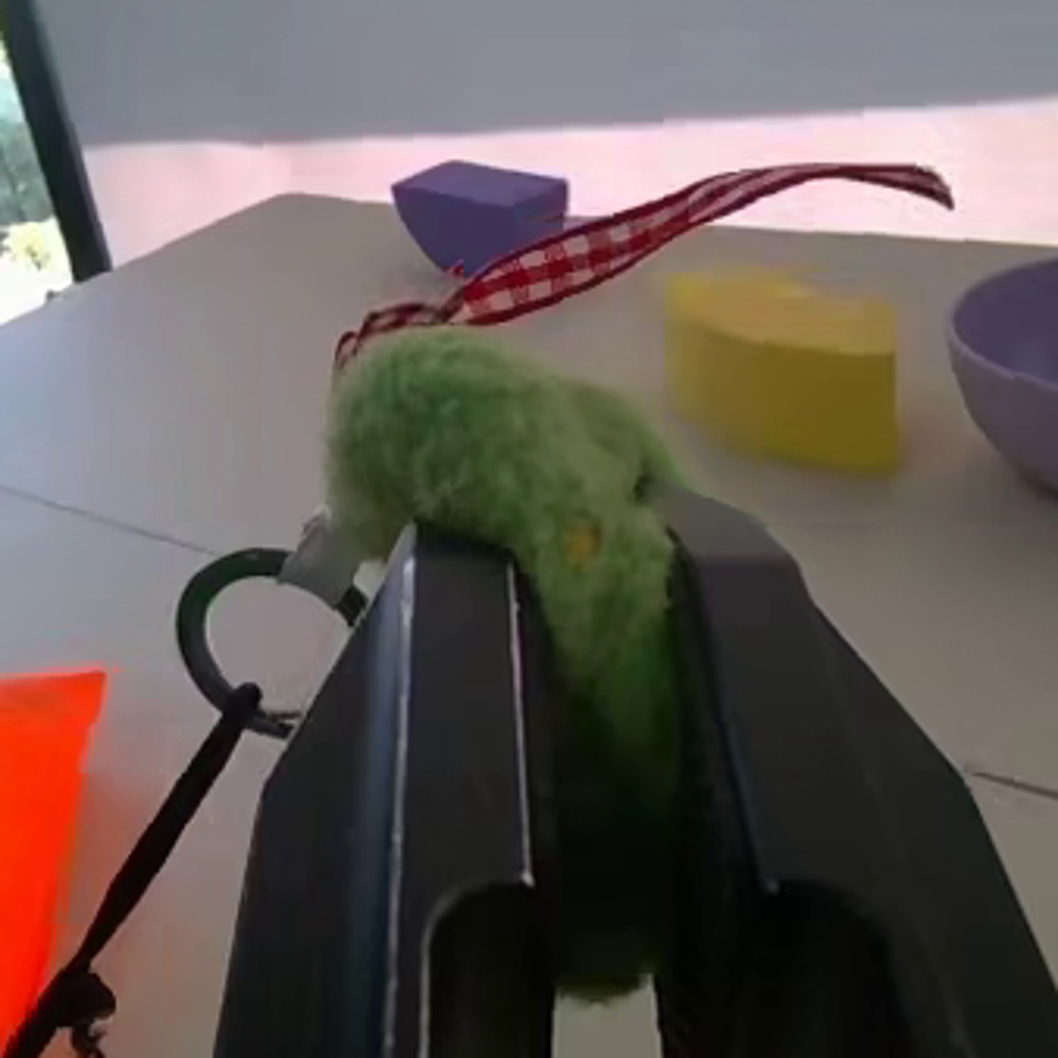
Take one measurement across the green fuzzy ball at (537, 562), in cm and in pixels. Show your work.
True size ~ 3.7 cm
Opposite edges: (422, 330), (671, 832)
Size in the image = sqrt((671 - 422)**2 + (832 - 330)**2) = 560 px
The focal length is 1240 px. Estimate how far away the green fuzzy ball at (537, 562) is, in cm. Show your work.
Distance = focal length * true size / size in the image = 1240 * 3.7 / 560 = 8.2 cm
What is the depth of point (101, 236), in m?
1.40
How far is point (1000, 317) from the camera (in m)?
0.48
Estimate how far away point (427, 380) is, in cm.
8.4
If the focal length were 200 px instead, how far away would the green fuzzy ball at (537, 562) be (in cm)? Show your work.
Distance = focal length * true size / size in the image = 200 * 3.7 / 560 = 1.3 cm
